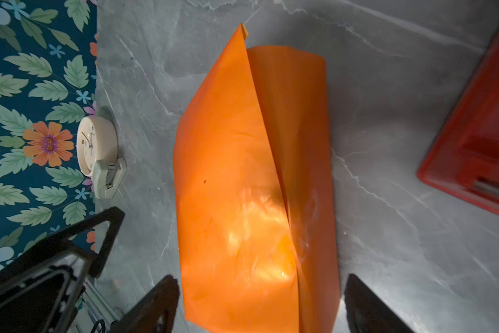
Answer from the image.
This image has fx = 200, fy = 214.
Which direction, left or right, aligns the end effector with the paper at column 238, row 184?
The paper at column 238, row 184 is positioned to the gripper's left.

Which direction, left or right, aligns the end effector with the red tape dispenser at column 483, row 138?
The red tape dispenser at column 483, row 138 is positioned to the gripper's right.

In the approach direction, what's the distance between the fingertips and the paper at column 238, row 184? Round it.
Projected onto the approach axis, the distance from the fingertips to the paper at column 238, row 184 comes to 6 centimetres.

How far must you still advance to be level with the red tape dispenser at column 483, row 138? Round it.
To be level with the red tape dispenser at column 483, row 138, the gripper must still advance 3 centimetres.

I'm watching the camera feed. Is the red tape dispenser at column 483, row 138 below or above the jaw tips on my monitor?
The red tape dispenser at column 483, row 138 appears above the jaw tips in the image.

